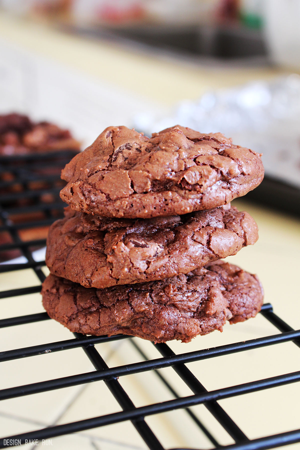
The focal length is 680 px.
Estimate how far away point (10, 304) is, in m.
0.316
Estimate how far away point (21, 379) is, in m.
0.274
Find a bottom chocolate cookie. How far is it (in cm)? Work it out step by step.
Pixel: (157, 303)
Endpoints: (47, 311), (263, 296)
Apparent size = √((263 − 47)² + (311 − 296)²) = 217 px
True size ≈ 8.0 cm
Depth = focal length × true size ÷ apparent size = 680 × 8.0 ÷ 217 = 25.1 cm
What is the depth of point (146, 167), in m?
0.230
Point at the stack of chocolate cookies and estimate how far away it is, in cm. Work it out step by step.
Pixel: (153, 236)
Endpoints: (81, 331), (227, 138)
Apparent size = √((227 − 81)² + (331 − 138)²) = 242 px
True size ≈ 8.7 cm
Depth = focal length × true size ÷ apparent size = 680 × 8.7 ÷ 242 = 24.4 cm
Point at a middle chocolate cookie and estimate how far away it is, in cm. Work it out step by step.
Pixel: (143, 245)
Endpoints: (46, 256), (256, 232)
Apparent size = √((256 − 46)² + (256 − 232)²) = 211 px
True size ≈ 7.5 cm
Depth = focal length × true size ÷ apparent size = 680 × 7.5 ÷ 211 = 24.2 cm
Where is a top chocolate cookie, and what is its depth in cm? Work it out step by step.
Pixel: (159, 174)
Endpoints: (62, 177), (261, 167)
Apparent size = √((261 − 62)² + (177 − 167)²) = 199 px
True size ≈ 6.8 cm
Depth = focal length × true size ÷ apparent size = 680 × 6.8 ÷ 199 = 23.2 cm
